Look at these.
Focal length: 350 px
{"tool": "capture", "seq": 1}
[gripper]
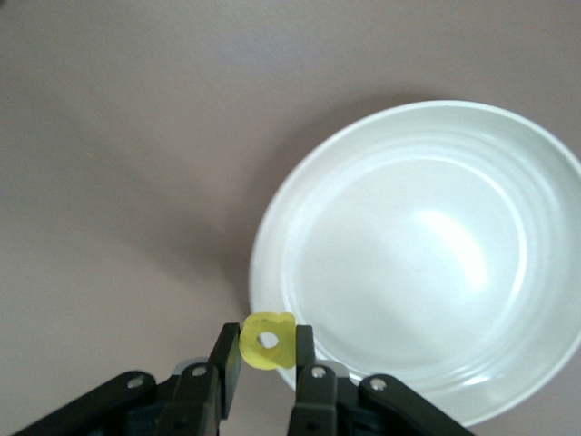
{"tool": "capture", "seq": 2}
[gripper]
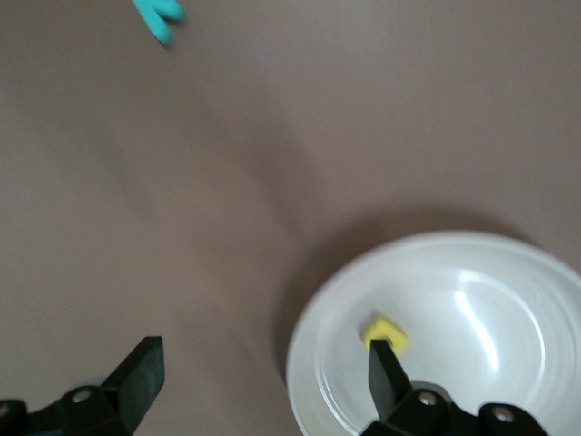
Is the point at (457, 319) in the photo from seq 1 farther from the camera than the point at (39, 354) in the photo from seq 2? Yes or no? no
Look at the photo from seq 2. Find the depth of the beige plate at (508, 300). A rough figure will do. about 0.22 metres
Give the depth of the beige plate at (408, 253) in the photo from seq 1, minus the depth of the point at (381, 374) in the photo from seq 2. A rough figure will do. 0.08 metres
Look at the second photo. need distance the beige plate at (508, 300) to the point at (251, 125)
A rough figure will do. about 0.19 metres
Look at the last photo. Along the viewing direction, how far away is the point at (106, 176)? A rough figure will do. about 0.24 metres
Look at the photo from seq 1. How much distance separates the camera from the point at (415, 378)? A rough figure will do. about 0.23 metres
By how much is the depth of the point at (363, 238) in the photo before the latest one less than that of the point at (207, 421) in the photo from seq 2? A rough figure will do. 0.07 metres
